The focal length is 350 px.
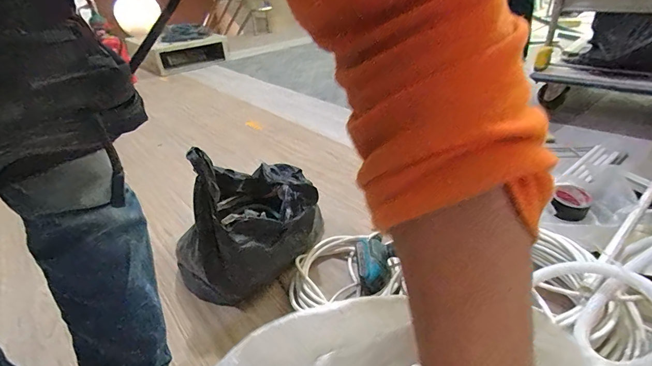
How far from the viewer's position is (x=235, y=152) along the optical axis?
1.516 m

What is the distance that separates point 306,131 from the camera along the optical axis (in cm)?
165.0

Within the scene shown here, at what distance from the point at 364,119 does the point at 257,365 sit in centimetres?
17.8

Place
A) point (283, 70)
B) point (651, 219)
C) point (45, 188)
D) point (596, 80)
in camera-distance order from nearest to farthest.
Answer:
1. point (45, 188)
2. point (651, 219)
3. point (596, 80)
4. point (283, 70)

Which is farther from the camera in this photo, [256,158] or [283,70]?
[283,70]

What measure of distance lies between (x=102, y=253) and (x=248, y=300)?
39.1 cm

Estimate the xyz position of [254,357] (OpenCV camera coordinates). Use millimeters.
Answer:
(-48, 118, 236)

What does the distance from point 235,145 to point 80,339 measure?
1.114 m

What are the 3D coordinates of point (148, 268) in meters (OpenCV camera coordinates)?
(-0.271, 0.130, 0.530)

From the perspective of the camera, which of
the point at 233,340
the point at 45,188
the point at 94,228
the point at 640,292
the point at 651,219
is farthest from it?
the point at 651,219

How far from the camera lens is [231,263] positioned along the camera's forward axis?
27.36 inches

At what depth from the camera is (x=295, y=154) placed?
4.814ft

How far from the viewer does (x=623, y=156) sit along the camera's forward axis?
49.20 inches

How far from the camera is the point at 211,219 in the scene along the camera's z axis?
27.08 inches

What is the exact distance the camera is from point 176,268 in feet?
3.002

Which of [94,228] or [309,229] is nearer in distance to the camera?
[94,228]

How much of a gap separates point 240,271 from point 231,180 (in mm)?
263

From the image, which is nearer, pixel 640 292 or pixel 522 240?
pixel 522 240

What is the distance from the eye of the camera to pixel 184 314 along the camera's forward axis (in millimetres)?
787

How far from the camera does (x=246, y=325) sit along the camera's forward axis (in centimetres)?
75.7

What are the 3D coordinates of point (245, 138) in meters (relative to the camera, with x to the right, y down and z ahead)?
(-0.372, -0.204, 1.609)

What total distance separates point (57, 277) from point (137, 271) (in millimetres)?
94

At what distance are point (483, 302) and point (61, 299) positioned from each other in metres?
0.557
